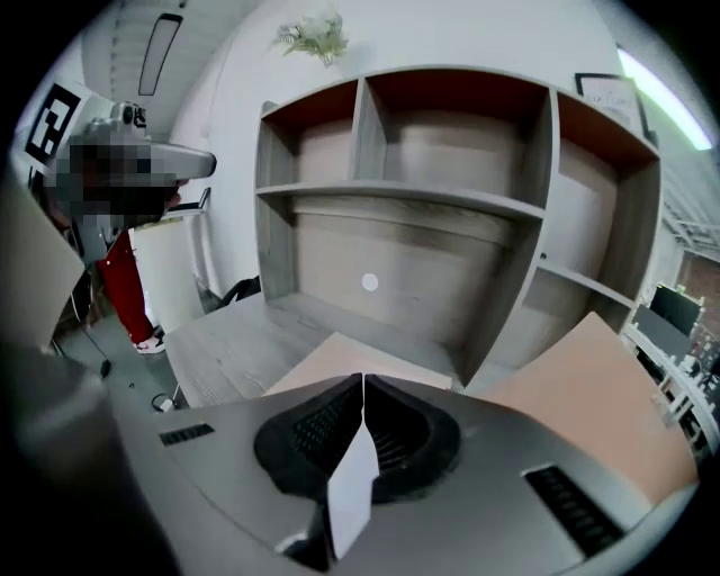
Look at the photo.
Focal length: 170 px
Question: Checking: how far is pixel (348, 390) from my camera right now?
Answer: About 8.8 centimeters

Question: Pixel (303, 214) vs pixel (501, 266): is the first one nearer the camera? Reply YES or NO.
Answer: NO

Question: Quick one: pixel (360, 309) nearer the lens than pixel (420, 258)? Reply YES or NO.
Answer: NO

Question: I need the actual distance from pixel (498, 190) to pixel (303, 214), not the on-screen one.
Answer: About 53.2 centimeters

